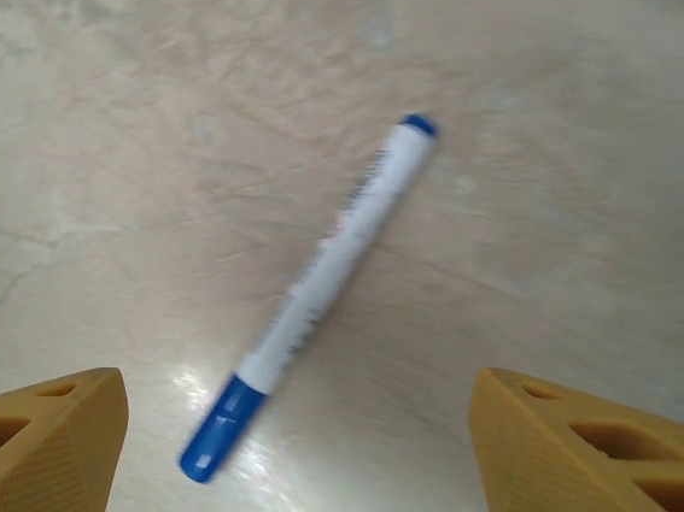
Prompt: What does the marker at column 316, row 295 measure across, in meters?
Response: Approx. 0.013 meters

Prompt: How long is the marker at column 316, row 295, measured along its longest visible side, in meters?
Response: Approx. 0.138 meters

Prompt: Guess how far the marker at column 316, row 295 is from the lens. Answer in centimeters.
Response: Approx. 15.3 centimeters

